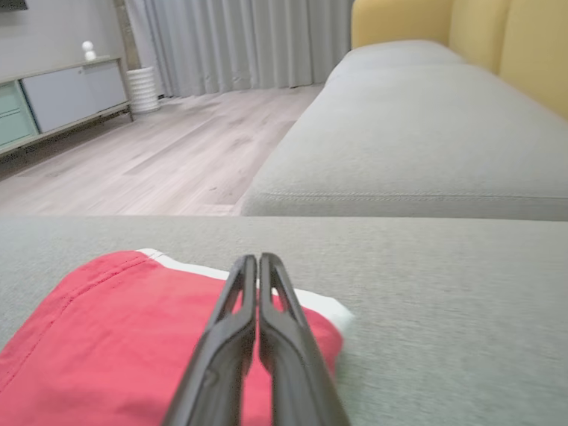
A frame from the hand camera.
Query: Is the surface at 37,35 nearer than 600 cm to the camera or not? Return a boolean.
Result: true
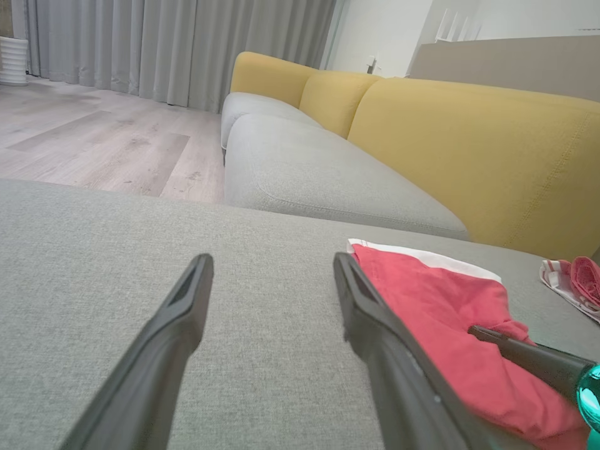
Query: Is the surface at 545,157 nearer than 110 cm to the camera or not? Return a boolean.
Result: true
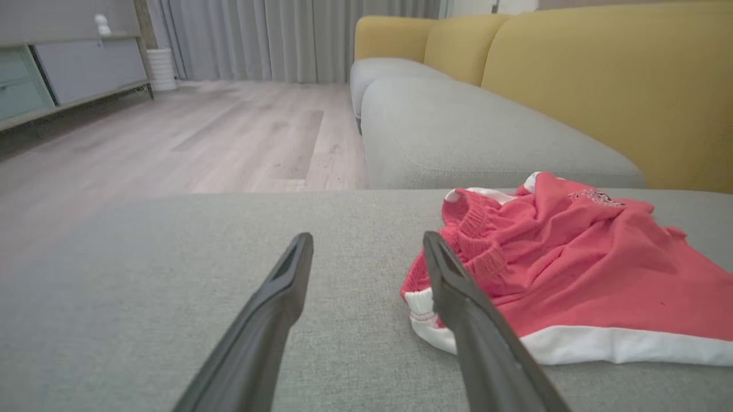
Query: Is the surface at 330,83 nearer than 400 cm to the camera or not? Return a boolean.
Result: true
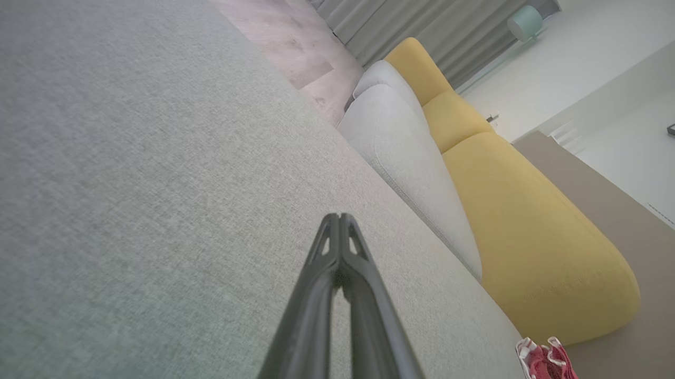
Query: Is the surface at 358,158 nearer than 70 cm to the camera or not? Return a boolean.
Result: true
